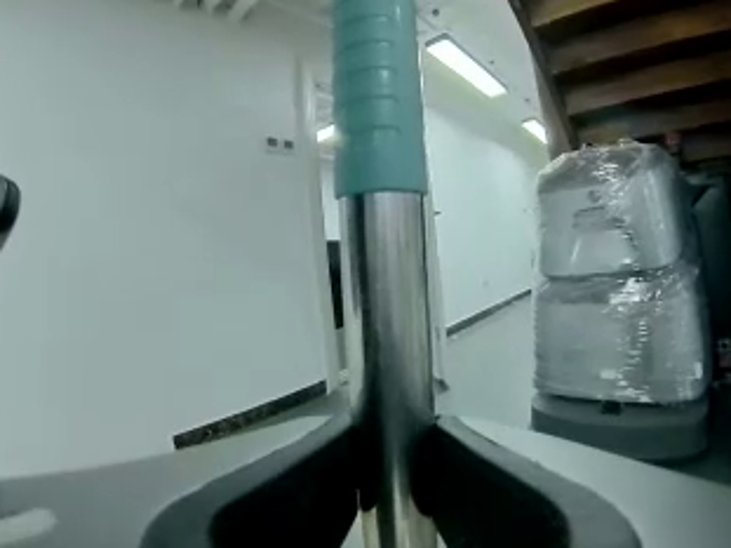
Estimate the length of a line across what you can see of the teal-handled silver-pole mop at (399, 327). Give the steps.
Actual span ≈ 2.3 cm
Opposite edges: (348, 329), (428, 326)
Span in pixels = √((428 - 348)² + (329 - 326)²) = 80 px
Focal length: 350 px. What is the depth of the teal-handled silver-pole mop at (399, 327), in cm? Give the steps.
Distance = focal length × actual span / span in pixels = 350 × 2.3 / 80 = 10.1 cm
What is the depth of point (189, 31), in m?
1.517
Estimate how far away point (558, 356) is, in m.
1.121
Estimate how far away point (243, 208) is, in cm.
170.9
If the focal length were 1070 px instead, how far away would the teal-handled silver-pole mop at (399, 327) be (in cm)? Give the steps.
Distance = focal length × actual span / span in pixels = 1070 × 2.3 / 80 = 30.8 cm
